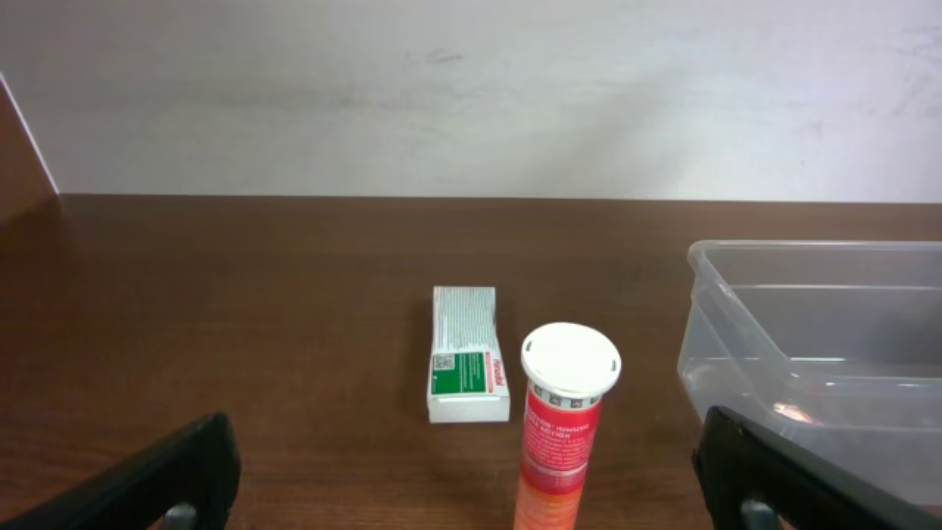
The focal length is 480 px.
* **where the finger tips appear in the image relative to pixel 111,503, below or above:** above
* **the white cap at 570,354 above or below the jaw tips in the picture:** above
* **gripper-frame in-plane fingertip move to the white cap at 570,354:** right 34 mm, down 27 mm
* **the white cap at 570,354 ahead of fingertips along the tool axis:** 63 mm
